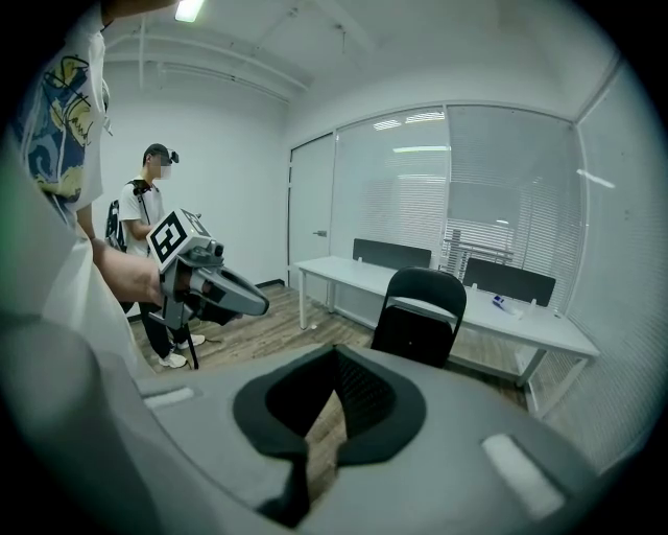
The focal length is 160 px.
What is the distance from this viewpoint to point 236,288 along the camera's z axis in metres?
0.177

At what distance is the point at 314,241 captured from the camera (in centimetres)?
213.0

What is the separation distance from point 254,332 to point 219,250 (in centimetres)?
165.0

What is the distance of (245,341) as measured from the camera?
1380 millimetres

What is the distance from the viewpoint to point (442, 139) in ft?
3.191

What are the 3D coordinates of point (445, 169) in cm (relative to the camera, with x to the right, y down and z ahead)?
(91.2, -82.7, 103.2)

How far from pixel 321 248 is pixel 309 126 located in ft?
6.012

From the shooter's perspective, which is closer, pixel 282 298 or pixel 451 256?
pixel 451 256

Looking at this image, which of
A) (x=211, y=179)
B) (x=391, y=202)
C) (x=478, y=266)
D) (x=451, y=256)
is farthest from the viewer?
(x=211, y=179)

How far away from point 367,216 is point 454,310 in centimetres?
119.6

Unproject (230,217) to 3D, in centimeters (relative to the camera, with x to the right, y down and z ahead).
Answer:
(-150.4, -72.0, 193.0)

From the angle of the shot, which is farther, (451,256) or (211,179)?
(211,179)

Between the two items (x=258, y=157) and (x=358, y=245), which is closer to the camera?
(x=358, y=245)

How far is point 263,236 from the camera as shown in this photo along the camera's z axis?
2.404m

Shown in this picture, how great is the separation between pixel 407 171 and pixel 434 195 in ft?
1.112

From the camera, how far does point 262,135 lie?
1.918 metres

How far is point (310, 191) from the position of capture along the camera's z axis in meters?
2.032

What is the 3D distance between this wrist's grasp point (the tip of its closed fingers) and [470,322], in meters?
0.910

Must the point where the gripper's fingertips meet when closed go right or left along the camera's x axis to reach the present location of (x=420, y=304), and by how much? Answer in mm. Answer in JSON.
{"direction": "right", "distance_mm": 485}

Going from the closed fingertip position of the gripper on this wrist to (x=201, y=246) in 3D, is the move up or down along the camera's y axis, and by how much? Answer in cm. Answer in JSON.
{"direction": "up", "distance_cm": 8.4}

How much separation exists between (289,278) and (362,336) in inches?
64.83

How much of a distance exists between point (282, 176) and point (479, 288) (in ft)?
9.801

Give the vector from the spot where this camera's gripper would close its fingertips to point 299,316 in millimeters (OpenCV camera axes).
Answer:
(-465, 551, 1817)

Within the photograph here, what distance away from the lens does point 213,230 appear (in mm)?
1795

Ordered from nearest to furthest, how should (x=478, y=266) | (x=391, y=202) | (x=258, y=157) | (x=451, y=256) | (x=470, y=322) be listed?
(x=470, y=322)
(x=478, y=266)
(x=451, y=256)
(x=391, y=202)
(x=258, y=157)

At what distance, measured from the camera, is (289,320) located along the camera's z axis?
5.941 feet

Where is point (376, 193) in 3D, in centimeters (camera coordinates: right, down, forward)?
(40.3, -75.2, 146.8)
